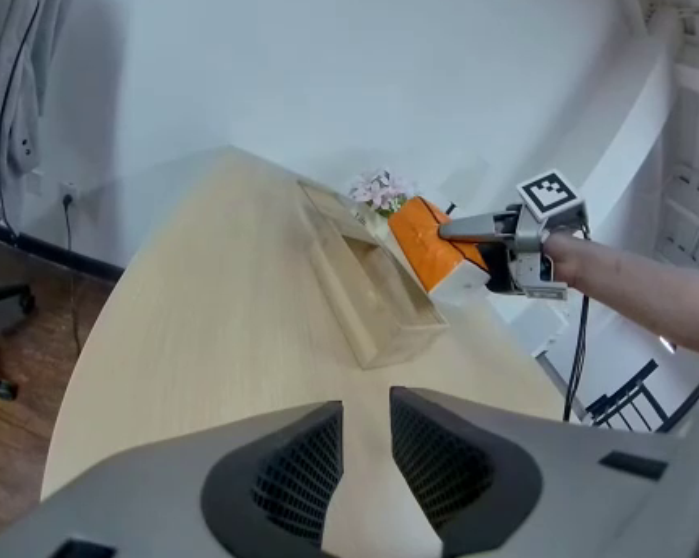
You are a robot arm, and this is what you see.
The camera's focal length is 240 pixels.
Give me the depth of the surface at column 396, row 287. [millimetres] Leave out the unit. 394
Determine whether the container @ column 370, row 304 is positioned farther from the camera than the surface at column 440, row 477. Yes.
What's the 3D distance the container @ column 370, row 304 to the surface at column 396, row 287 in millimetres? Leave out the unit. 121
Please tell me whether the surface at column 276, row 154 or the surface at column 146, row 320 is farther from the camera. surface at column 276, row 154
Between the surface at column 391, row 255 and the surface at column 440, row 477, what's the distance in millimetres? Leave out the unit. 369
Any idea how far the surface at column 276, row 154 is from the surface at column 375, row 252 in millimetres? Leave out the unit. 558
how far away is the surface at column 391, row 255 from the camera in this shot
[millimetres] Leave out the unit. 421
Of the surface at column 213, row 141 and the surface at column 375, row 252, which has the smaller depth? surface at column 375, row 252
